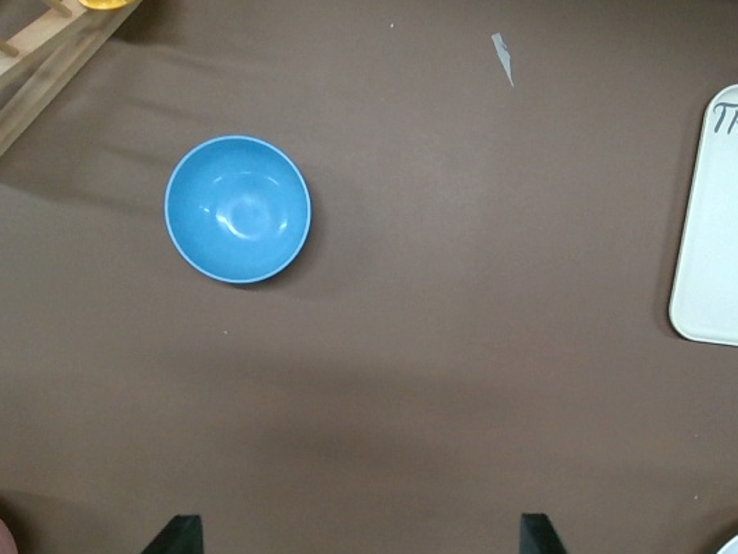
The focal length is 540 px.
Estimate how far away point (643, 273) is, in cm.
56.7
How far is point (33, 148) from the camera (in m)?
0.531
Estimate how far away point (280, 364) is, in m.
0.565
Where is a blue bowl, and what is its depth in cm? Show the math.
Location: (237, 198)
Edges: (238, 136), (238, 283)
Span in pixels = 283 - 136 = 147 px
Real span ≈ 13.6 cm
Depth = focal length × real span / span in pixels = 540 × 13.6 / 147 = 50.0 cm
